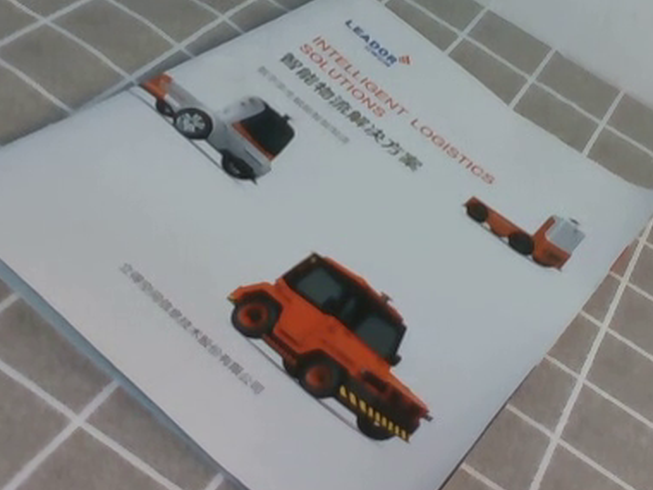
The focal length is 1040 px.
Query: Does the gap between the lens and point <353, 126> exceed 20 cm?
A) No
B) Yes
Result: B) Yes
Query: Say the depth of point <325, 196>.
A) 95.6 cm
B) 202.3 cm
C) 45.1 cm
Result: C) 45.1 cm
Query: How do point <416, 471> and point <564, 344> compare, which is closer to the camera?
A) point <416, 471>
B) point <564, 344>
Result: A) point <416, 471>
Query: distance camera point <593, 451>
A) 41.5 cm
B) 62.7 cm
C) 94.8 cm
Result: A) 41.5 cm
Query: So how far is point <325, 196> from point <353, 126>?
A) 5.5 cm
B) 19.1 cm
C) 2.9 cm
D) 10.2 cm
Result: A) 5.5 cm
